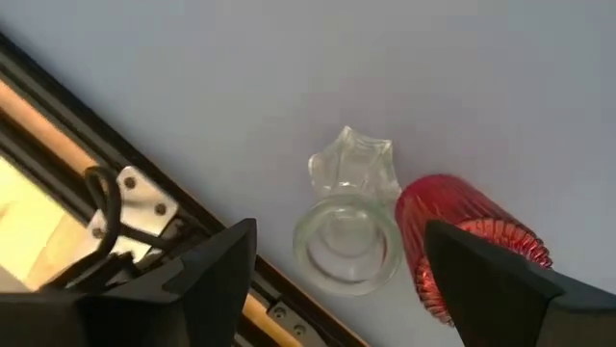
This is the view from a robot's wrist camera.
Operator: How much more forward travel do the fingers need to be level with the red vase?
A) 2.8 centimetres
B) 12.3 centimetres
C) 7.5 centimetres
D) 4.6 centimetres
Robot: C
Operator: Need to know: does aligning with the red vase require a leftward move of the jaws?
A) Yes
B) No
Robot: B
